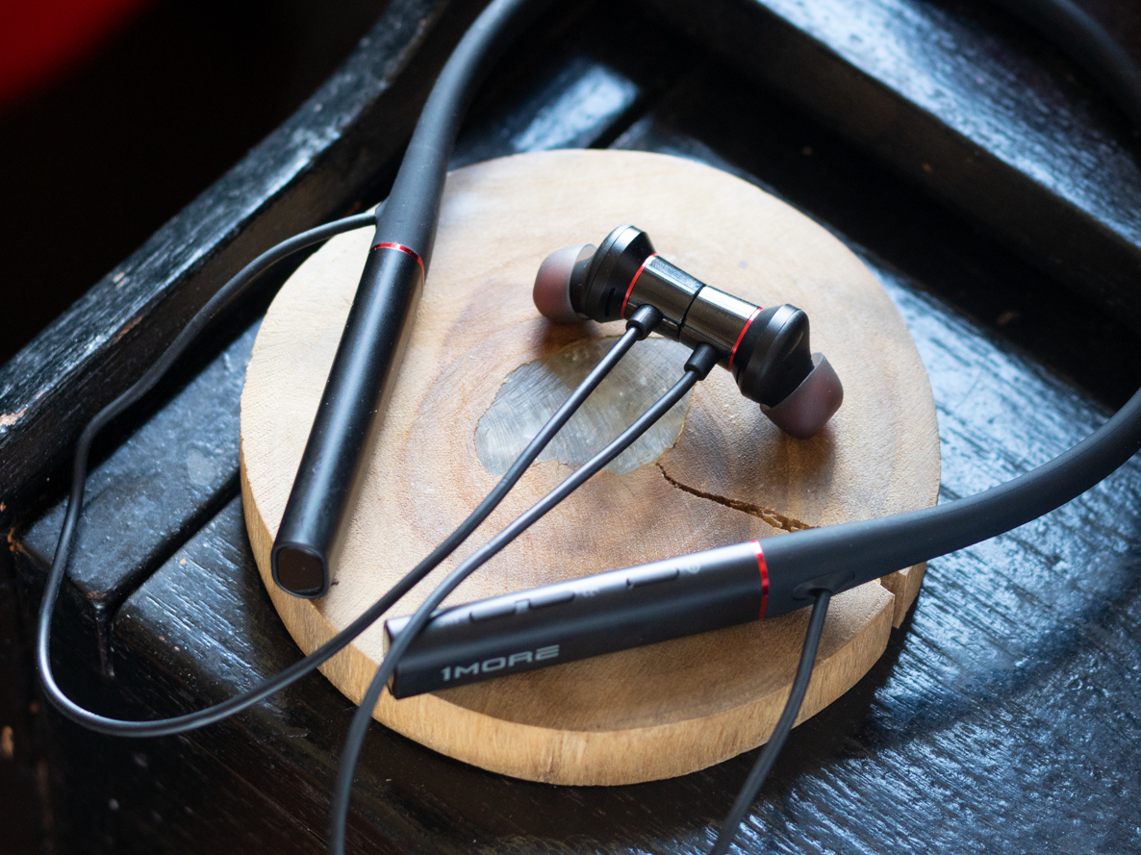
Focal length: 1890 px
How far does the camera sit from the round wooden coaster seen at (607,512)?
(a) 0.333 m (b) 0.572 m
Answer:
a
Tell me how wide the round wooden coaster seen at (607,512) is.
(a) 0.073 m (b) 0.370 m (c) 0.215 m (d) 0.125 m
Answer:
d
